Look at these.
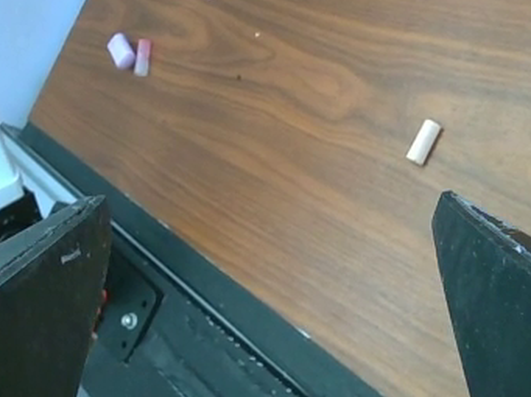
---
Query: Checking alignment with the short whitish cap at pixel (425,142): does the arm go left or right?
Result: Right
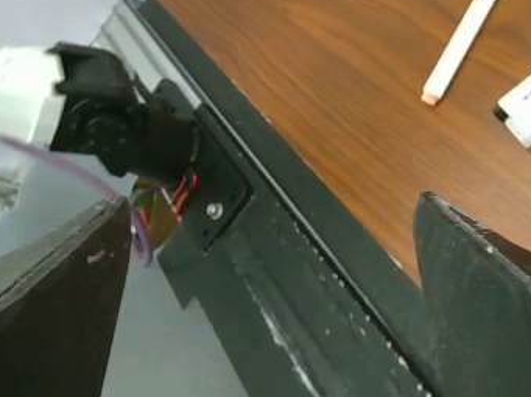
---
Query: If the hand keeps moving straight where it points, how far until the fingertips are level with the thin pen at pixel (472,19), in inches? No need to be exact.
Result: 9 inches
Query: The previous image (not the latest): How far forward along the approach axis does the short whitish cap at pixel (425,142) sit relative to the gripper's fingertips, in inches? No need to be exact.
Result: 7 inches
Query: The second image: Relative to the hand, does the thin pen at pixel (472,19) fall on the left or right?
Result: Right
